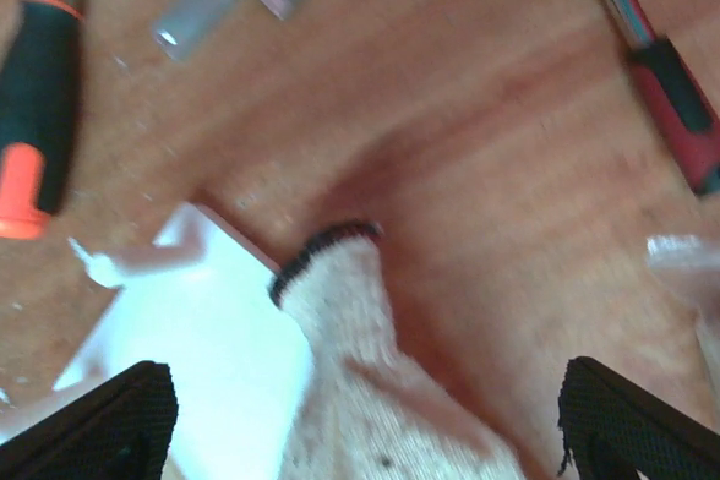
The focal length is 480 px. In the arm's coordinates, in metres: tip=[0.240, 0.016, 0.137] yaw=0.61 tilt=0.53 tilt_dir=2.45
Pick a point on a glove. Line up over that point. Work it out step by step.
Glove: pixel (367, 416)
Where the gripper would land: (401, 322)
Gap right in the image ≈ -0.009 m
Gap up in the image ≈ -0.027 m
Image right, in the arm's axes = (cos(yaw), sin(yaw)) = (cos(0.61), sin(0.61)) = (0.820, 0.573)
Image up, in the arm's axes = (-sin(yaw), cos(yaw)) = (-0.573, 0.820)
Move = gap right × image right + gap up × image up = -0.009 × (0.820, 0.573) + (-0.027) × (-0.573, 0.820) = (0.008, -0.027) m
Goal = tip + move = (0.240, 0.016) + (0.008, -0.027) = (0.248, -0.011) m
Distance to move = √(0.008² + (-0.027)²) = 0.028 m
Lined up to begin with (within 0.02 m)? 0.028 ≥ 0.02, so no
